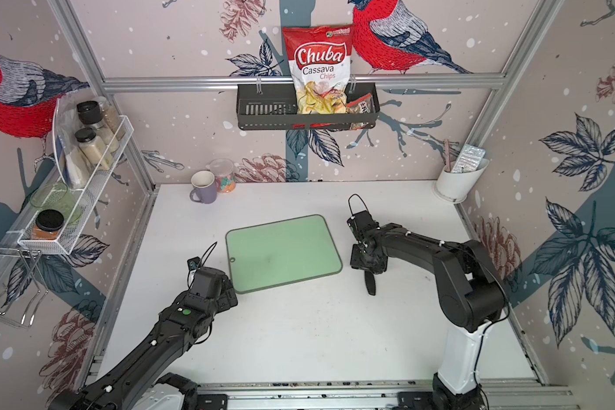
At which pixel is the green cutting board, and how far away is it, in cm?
(281, 253), 101.9 cm
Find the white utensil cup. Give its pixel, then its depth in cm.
(454, 187), 111.0 cm
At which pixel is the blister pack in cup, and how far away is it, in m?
(470, 156), 1.074 m
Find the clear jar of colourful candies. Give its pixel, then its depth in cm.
(223, 171), 115.1 cm
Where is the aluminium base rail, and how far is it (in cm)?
(517, 406), 76.7 cm
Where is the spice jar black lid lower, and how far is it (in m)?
(89, 143), 0.765 m
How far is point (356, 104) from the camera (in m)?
0.87
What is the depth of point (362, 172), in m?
1.26
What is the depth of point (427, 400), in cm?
75.1
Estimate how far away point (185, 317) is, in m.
0.61
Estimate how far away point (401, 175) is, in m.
1.26
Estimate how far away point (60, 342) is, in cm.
79.9
